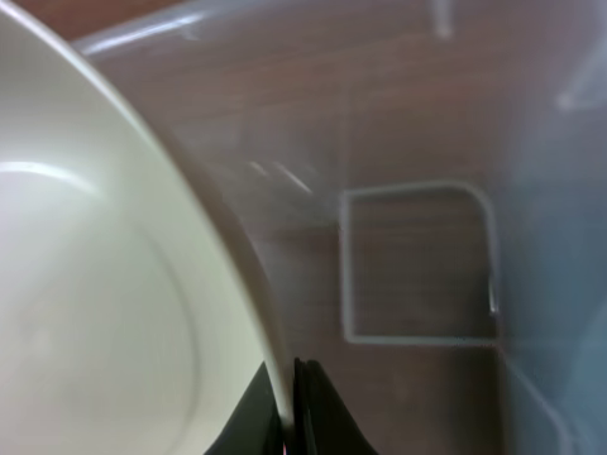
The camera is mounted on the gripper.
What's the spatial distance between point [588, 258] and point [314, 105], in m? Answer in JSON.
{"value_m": 0.154}
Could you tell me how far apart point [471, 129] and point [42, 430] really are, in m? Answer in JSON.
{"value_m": 0.221}
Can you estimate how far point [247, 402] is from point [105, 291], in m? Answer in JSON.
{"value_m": 0.087}
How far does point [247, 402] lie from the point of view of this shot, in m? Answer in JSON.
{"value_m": 0.070}
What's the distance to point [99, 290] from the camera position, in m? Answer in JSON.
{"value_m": 0.136}
